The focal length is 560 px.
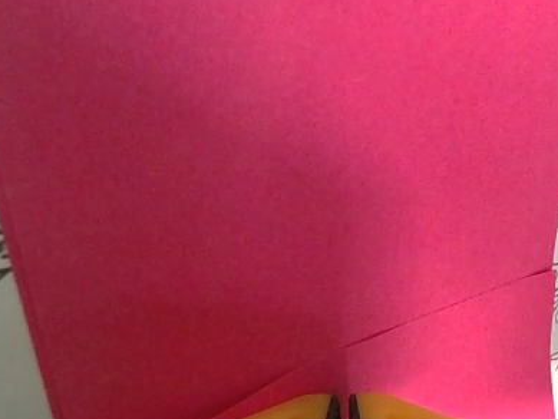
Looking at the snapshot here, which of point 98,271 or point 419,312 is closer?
point 98,271

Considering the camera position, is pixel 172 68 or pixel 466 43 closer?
pixel 172 68

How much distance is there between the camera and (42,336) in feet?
0.219

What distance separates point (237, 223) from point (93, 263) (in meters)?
0.018

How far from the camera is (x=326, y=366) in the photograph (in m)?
0.090

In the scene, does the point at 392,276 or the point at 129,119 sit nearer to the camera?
the point at 129,119

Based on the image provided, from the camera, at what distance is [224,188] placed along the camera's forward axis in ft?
0.240

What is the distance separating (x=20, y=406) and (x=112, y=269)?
0.062 feet

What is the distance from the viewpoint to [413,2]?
0.080 meters

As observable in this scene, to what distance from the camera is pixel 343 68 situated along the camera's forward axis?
0.077m

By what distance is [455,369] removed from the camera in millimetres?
107

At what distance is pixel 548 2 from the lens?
0.307ft

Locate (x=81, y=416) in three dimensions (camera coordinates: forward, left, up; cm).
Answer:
(7.2, 2.5, -2.6)

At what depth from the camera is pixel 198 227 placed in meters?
0.073

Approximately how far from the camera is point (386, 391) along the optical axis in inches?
3.88

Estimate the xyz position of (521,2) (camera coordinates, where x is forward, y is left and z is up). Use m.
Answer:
(0.090, -0.041, 0.035)

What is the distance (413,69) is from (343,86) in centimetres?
1.3

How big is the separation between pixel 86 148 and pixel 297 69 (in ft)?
0.092

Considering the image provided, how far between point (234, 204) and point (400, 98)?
0.100ft

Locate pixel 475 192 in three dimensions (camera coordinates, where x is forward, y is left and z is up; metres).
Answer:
(0.097, -0.035, 0.003)
